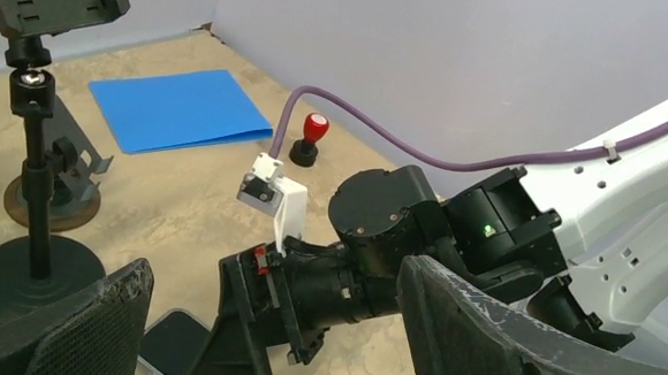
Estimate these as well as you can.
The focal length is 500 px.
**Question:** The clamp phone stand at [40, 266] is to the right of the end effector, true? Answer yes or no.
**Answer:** No

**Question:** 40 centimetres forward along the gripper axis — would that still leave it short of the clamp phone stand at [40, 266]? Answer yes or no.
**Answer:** No

